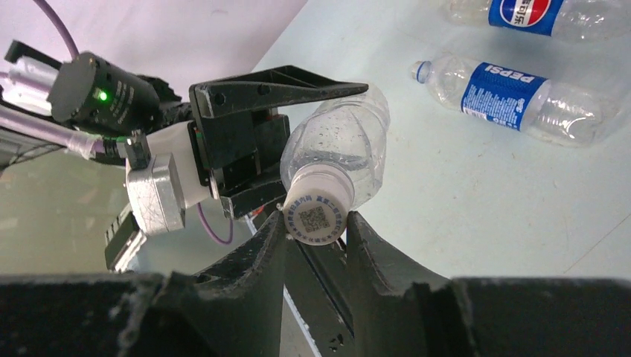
Direction to move the blue-capped bottle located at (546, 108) so it's aligned with the gripper (right/left, image frame)?
A) right
B) left
Answer: B
quick one: does the white cap located at (321, 195) move right or left to get to the blue-capped bottle?
A) left
B) right
Answer: B
Against the white cap located at (321, 195) as a reference, what is the depth of the blue-capped bottle relative to the camera? Pick farther or closer.
A) closer
B) farther
Answer: B
On screen, is the blue-capped bottle positioned down or up compared with the white cap located at (321, 195)?
A) down
B) up
Answer: B
